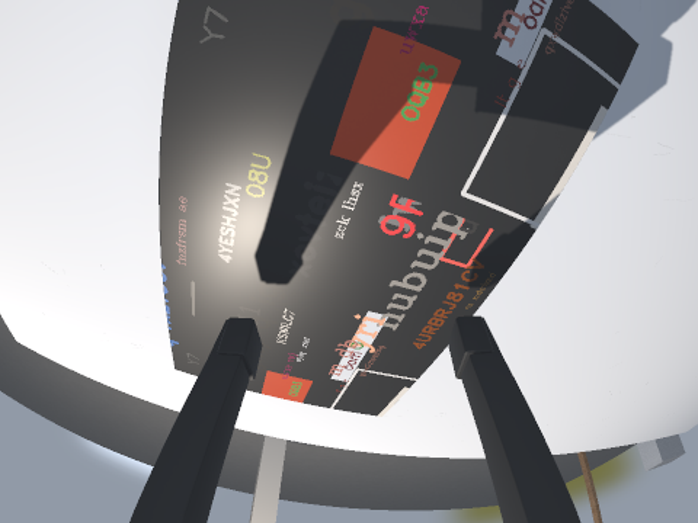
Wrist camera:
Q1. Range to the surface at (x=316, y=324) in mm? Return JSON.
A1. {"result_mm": 146}

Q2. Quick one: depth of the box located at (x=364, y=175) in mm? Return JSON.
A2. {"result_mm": 102}

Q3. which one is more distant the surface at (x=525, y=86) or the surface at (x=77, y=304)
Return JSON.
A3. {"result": "surface at (x=77, y=304)"}

